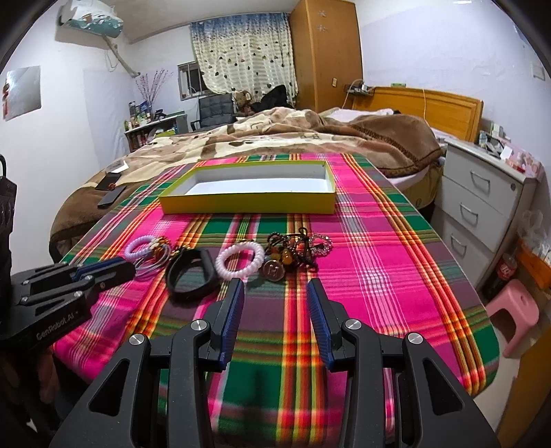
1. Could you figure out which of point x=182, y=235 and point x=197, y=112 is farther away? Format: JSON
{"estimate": "point x=197, y=112"}
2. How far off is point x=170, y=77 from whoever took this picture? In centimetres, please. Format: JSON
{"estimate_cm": 202.0}
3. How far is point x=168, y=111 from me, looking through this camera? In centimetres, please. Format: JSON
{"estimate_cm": 226.2}
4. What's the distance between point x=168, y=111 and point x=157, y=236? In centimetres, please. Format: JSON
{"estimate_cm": 284.9}
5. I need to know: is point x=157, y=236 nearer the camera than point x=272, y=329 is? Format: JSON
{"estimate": false}
